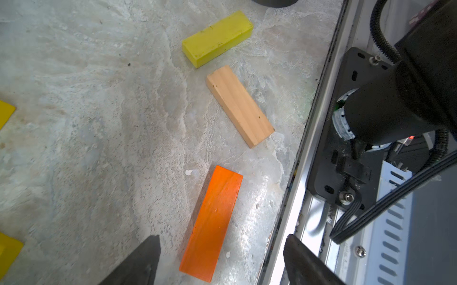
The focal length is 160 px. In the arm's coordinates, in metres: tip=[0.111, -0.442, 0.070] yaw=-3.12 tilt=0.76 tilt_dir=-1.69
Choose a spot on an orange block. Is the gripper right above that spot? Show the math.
Orange block: pixel (199, 261)
Spot straight below the gripper: (215, 226)
Offset right in the image ≈ -0.013 m
Offset up in the image ≈ -0.027 m
Image right, in the arm's axes = (cos(yaw), sin(yaw)) = (cos(-3.12), sin(-3.12)) = (-1.000, -0.022)
Image up, in the arm's axes = (-sin(yaw), cos(yaw)) = (0.022, -1.000)
Move = offset right × image right + offset up × image up = -0.013 × (-1.000, -0.022) + (-0.027) × (0.022, -1.000) = (0.012, 0.027) m
New position = tip + move = (0.111, -0.442) + (0.012, 0.027) = (0.123, -0.415) m
Length of the move = √(0.012² + 0.027²) = 0.030 m
Lined up (within 0.02 m)? 0.030 ≥ 0.02, so no
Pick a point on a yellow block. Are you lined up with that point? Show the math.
Yellow block: pixel (211, 42)
Spot straight below the gripper: (215, 226)
Offset right in the image ≈ -0.005 m
Offset up in the image ≈ 0.186 m
Image right, in the arm's axes = (cos(yaw), sin(yaw)) = (cos(-3.12), sin(-3.12)) = (-1.000, -0.022)
Image up, in the arm's axes = (-sin(yaw), cos(yaw)) = (0.022, -1.000)
Move = offset right × image right + offset up × image up = -0.005 × (-1.000, -0.022) + 0.186 × (0.022, -1.000) = (0.009, -0.186) m
New position = tip + move = (0.111, -0.442) + (0.009, -0.186) = (0.120, -0.628) m
Length of the move = √(0.009² + (-0.186)²) = 0.186 m
Lined up (within 0.02 m)? 0.186 ≥ 0.02, so no
